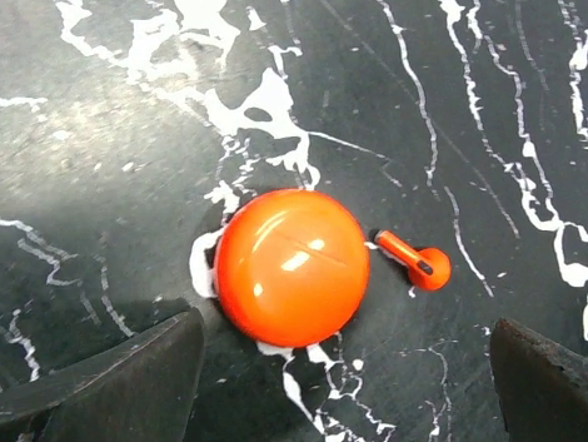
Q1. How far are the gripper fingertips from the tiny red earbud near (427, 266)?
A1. 45 millimeters.

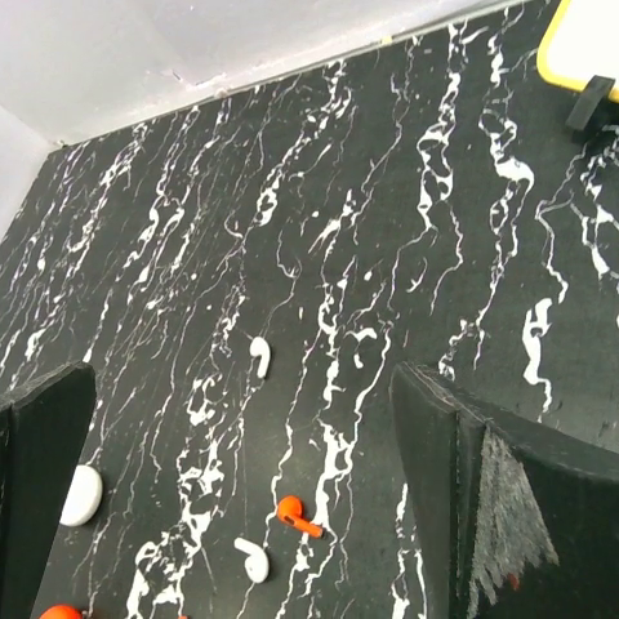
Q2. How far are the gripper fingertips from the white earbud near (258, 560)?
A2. 221 millimeters.

